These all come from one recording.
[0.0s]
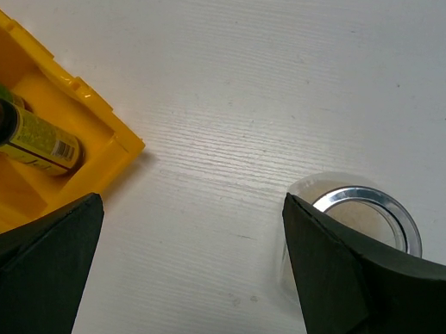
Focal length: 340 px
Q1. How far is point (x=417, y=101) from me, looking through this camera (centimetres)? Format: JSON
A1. {"result_cm": 31.6}

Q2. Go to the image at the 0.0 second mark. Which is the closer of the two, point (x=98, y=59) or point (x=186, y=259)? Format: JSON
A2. {"result": "point (x=186, y=259)"}

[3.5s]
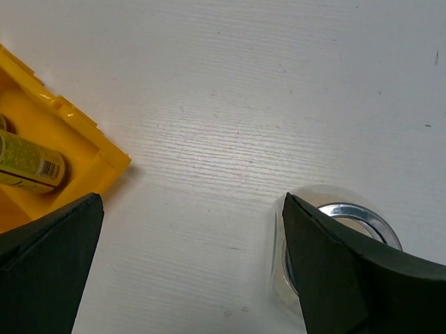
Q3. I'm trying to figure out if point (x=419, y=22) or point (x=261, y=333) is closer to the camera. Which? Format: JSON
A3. {"result": "point (x=261, y=333)"}

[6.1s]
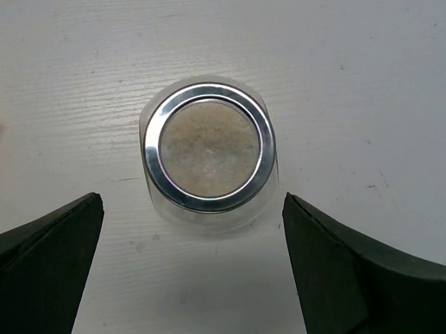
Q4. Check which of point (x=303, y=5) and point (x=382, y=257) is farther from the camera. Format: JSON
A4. {"result": "point (x=303, y=5)"}

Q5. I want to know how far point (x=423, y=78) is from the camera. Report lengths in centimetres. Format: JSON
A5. {"result_cm": 29.0}

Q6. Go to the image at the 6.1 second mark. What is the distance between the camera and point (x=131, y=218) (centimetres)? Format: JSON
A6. {"result_cm": 27.2}

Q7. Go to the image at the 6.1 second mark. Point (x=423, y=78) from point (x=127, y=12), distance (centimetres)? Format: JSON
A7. {"result_cm": 25.4}

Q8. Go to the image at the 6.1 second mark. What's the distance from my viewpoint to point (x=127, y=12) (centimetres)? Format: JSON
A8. {"result_cm": 27.5}

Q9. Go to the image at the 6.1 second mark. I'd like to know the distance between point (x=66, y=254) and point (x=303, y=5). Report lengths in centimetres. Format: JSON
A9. {"result_cm": 26.9}

